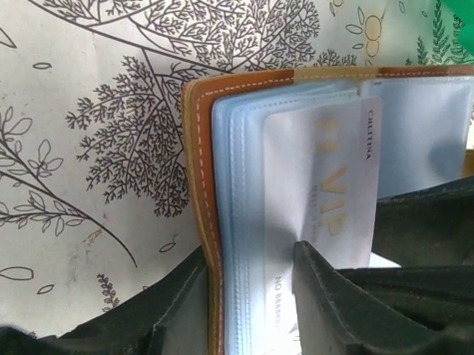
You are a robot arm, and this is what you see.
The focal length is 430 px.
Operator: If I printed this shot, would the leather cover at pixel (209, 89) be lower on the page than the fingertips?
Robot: No.
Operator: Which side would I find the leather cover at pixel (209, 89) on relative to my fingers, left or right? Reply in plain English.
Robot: To reach the leather cover at pixel (209, 89), the hand has to go left.
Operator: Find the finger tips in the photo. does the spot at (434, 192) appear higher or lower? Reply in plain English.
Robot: In the photo, the spot at (434, 192) appears higher than the finger tips.
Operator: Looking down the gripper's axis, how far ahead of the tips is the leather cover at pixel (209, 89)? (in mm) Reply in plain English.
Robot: Depth-wise, along the approach, the leather cover at pixel (209, 89) lies in front of the fingers by 11 millimetres.
